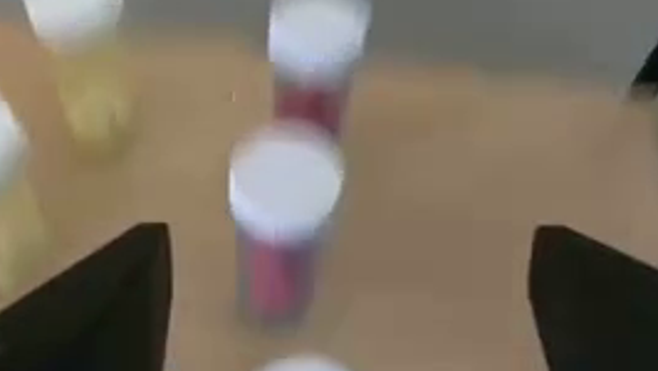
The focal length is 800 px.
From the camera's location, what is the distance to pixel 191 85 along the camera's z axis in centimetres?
27.4

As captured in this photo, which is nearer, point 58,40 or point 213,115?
point 58,40

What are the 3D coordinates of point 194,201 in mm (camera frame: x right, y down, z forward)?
(-42, 5, 249)

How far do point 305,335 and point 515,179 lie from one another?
89mm

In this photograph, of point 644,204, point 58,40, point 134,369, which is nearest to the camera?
point 134,369

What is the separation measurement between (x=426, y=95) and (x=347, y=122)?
3.1 centimetres

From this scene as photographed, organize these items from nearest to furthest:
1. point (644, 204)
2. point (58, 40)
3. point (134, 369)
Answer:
point (134, 369) → point (58, 40) → point (644, 204)

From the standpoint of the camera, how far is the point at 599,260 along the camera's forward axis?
0.308ft

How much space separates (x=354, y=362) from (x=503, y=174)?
3.27 inches

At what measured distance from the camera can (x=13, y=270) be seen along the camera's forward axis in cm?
22.3

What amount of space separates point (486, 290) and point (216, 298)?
79 millimetres

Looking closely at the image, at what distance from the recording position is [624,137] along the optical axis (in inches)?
11.07

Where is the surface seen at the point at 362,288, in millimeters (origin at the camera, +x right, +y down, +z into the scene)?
(9, 30, 239)

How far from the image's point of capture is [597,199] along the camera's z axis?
26.6cm

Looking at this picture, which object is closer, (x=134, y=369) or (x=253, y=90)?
(x=134, y=369)

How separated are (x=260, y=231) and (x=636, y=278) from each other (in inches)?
4.13

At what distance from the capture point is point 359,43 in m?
0.213

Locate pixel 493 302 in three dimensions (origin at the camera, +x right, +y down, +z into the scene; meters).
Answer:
(0.048, 0.034, 0.241)

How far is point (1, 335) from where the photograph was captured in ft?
0.237

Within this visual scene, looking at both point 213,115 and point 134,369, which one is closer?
point 134,369

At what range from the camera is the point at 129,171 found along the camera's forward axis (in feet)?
0.829

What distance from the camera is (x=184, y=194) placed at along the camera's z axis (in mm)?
250
